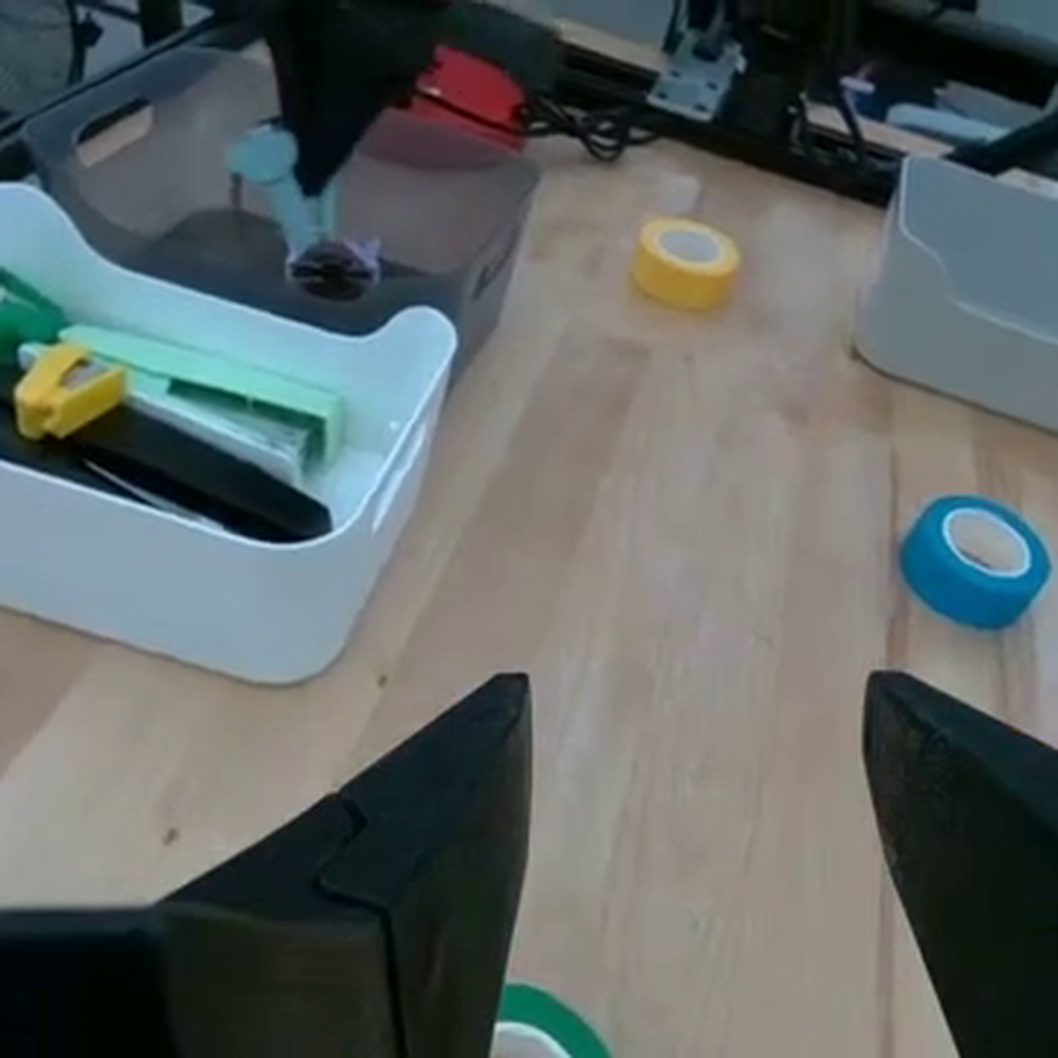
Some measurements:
[request] Which horizontal direction in the image must a gripper holding the yellow tape located at [689, 260] go to deliver it to the green tape located at [530, 1009], left or right?
A: left
B: right
[reply] A: left
[request] Wiping the photo from its right edge toward its left edge, which gets reached sooner, the green tape located at [530, 1009] or the yellow tape located at [689, 260]?
A: the green tape
B: the yellow tape
[reply] B: the yellow tape
